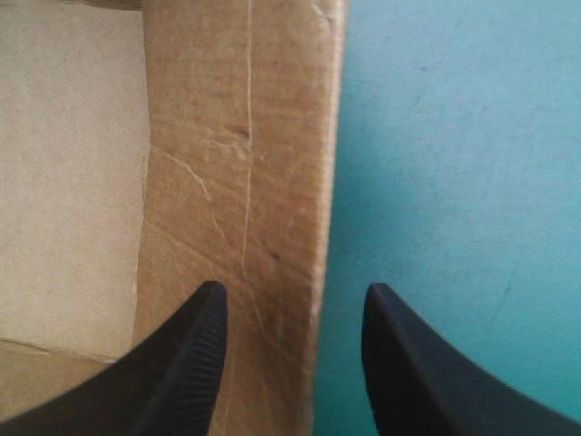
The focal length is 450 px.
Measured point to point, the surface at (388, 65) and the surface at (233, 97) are 9.0cm apart.
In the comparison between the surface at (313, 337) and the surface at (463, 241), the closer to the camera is the surface at (313, 337).
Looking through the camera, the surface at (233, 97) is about 13.8cm away.
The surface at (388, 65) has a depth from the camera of 19.8cm.
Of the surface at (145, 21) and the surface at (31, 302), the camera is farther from the surface at (31, 302).
